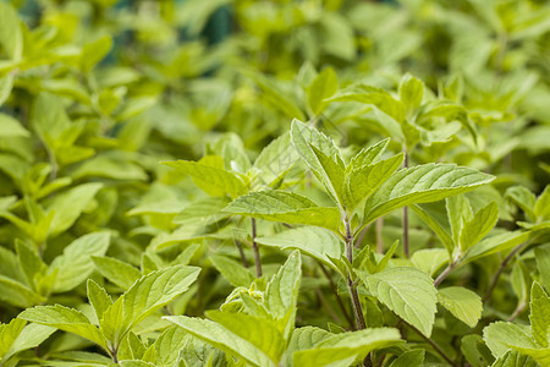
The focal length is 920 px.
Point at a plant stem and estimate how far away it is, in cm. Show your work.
Position in the image: (351, 281)
Opposite edges: (346, 218), (359, 329)
Apparent size = √((359 - 346)² + (329 - 218)²) = 112 px
Physical size ≈ 4.4 cm
Distance = focal length · physical size / apparent size = 920 · 4.4 / 112 = 36.1 cm
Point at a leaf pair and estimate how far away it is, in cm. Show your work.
Position in the image: (119, 308)
Opposite edges: (20, 317), (196, 278)
Apparent size = √((196 - 20)² + (317 - 278)²) = 180 px
Physical size ≈ 7.2 cm
Distance = focal length · physical size / apparent size = 920 · 7.2 / 180 = 36.8 cm
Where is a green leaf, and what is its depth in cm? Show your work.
Position in the image: (422, 187)
Opposite edges: (367, 202), (493, 176)
Apparent size = √((493 - 367)² + (202 - 176)²) = 129 px
Physical size ≈ 5.0 cm
Distance = focal length · physical size / apparent size = 920 · 5.0 / 129 = 35.7 cm
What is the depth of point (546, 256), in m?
0.42
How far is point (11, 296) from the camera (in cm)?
43.1
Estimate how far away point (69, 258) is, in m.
0.44
